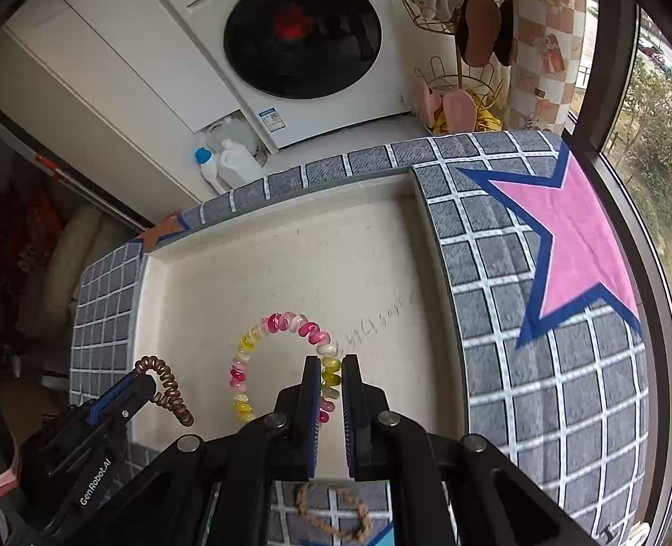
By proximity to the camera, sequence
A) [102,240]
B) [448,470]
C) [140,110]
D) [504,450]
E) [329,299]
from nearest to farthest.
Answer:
[448,470] → [504,450] → [329,299] → [140,110] → [102,240]

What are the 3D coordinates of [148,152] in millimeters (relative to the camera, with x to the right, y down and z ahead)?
(-594, -401, 704)

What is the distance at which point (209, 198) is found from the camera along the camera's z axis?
1019 mm

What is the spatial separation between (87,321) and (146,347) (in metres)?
0.238

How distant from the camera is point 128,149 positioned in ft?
2.091

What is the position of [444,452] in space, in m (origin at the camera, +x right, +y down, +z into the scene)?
(0.030, 0.048, 0.061)

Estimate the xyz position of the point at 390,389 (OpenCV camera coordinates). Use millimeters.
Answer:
(37, 77, 175)

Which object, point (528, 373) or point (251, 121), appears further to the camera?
point (251, 121)

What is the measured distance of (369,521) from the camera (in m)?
0.139

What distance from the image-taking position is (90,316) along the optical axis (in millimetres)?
334

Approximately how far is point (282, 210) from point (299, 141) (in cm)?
106.4

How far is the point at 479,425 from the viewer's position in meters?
0.149

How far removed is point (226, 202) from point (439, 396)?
0.276 metres

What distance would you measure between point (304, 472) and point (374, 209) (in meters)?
0.207

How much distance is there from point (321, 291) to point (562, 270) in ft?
0.640

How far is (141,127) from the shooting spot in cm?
67.3

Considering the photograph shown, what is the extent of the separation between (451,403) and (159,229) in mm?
382

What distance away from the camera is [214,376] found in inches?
8.58

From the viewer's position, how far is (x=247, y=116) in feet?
3.163

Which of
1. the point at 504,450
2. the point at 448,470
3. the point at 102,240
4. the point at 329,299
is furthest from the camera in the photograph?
the point at 102,240

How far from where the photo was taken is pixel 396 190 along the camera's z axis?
8.77 inches

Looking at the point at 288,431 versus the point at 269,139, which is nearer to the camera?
the point at 288,431

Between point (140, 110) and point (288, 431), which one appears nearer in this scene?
point (288, 431)
